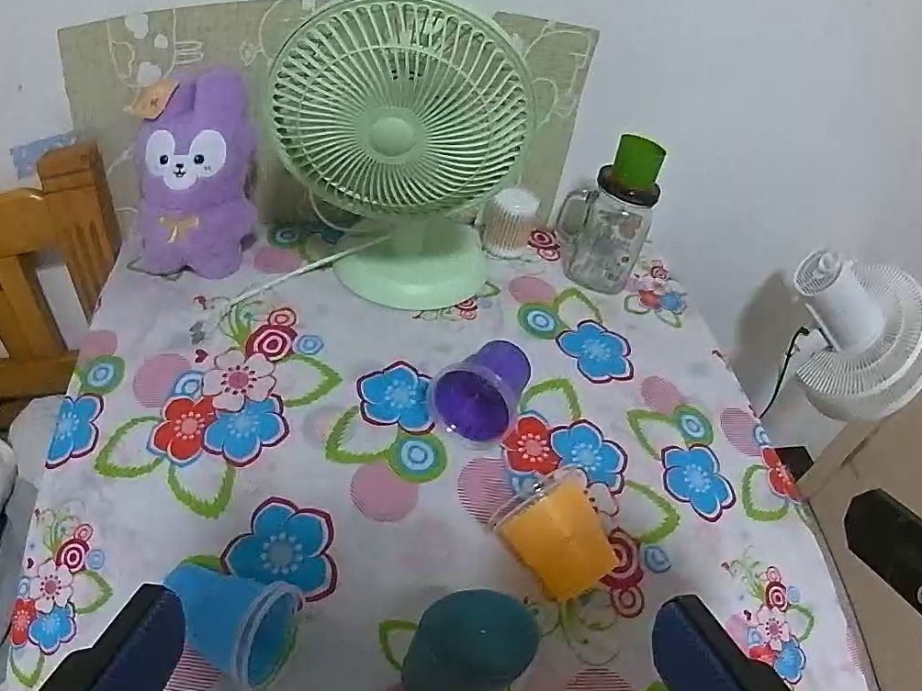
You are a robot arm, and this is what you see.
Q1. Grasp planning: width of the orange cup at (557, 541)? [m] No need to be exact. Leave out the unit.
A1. 0.07

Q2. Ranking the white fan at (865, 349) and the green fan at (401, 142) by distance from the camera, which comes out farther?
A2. white fan

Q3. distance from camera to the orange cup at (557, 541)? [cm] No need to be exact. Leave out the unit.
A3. 38

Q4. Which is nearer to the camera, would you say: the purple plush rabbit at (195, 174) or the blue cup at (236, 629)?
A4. blue cup

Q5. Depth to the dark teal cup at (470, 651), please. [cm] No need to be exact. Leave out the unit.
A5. 27

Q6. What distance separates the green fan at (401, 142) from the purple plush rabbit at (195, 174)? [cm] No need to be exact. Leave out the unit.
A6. 25

